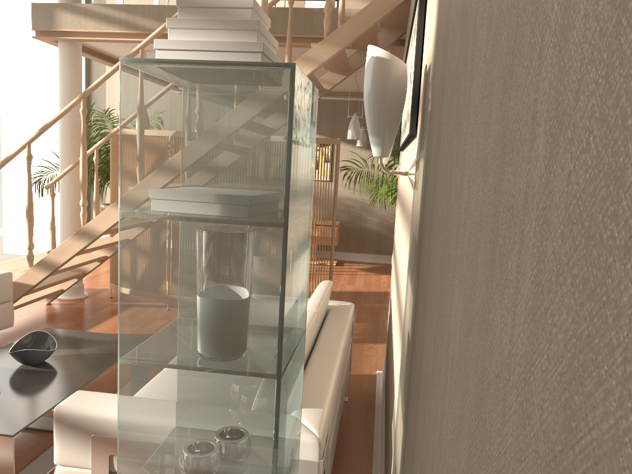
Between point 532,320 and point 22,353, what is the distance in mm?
2944

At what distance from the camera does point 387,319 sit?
16.9ft

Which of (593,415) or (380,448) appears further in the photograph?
(380,448)

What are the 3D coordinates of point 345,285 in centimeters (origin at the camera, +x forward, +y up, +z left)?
(655, -58, -36)

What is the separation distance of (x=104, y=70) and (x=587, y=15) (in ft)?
30.1

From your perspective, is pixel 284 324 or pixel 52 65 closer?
pixel 284 324

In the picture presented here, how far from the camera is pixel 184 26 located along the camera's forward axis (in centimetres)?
114

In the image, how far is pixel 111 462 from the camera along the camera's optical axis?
178cm

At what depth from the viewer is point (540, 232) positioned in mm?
284

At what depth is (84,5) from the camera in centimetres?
479

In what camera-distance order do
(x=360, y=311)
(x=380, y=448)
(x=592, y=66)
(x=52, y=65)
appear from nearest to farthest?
(x=592, y=66) → (x=380, y=448) → (x=360, y=311) → (x=52, y=65)

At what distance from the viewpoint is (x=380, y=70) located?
133 centimetres

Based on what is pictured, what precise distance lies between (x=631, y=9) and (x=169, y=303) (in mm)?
1071

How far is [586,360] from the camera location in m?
0.21

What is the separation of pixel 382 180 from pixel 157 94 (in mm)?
6133

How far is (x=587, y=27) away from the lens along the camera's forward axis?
0.23 m

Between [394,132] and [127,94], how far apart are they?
637 mm

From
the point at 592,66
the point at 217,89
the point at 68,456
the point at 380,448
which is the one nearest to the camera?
the point at 592,66

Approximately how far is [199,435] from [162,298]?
31 cm

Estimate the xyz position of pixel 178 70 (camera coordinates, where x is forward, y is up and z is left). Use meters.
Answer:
(1.09, 0.33, 0.27)

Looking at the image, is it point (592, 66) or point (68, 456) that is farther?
point (68, 456)

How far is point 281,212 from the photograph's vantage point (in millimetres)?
1098

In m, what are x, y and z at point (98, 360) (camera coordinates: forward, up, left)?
(2.96, -0.67, 1.18)
